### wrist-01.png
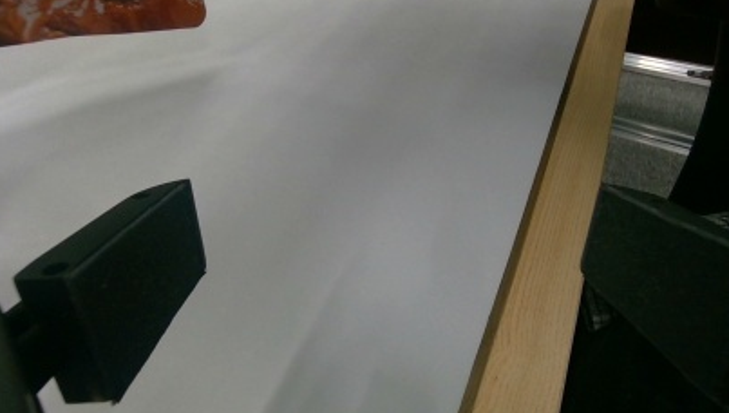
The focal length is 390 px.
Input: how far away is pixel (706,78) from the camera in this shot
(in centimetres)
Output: Looks like 114.3 cm.
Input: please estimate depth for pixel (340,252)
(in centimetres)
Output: It's roughly 16.5 cm from the lens.
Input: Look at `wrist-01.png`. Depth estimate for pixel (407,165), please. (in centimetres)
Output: 19.6 cm, roughly.
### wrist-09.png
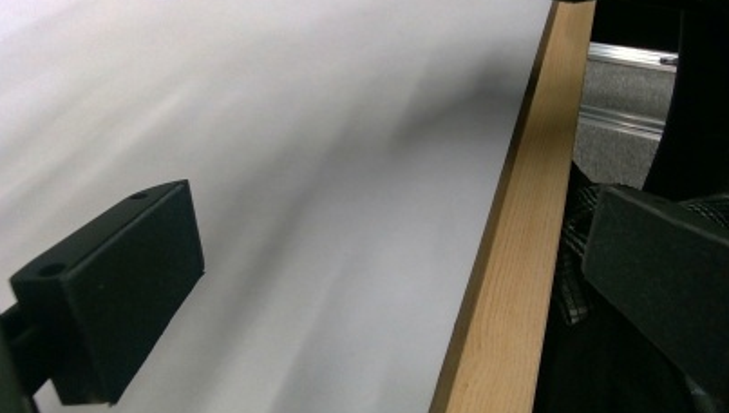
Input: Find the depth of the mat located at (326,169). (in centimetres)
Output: It's roughly 19.3 cm from the lens.
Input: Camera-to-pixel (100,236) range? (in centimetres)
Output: Roughly 6.6 cm.
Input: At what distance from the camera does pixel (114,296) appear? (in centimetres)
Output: Maybe 6.6 cm.
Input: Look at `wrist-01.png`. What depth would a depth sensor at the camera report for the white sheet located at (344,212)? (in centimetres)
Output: Roughly 17.9 cm.
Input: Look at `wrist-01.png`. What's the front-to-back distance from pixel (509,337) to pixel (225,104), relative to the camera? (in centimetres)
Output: Pixel (225,104) sits 7.7 cm further back.
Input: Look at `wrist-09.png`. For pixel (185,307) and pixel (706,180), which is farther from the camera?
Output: Pixel (706,180) is the farther one.
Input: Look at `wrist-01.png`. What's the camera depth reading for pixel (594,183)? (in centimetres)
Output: Looks like 20.5 cm.
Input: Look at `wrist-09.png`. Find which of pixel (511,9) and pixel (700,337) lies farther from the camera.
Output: Pixel (511,9), it's more distant.
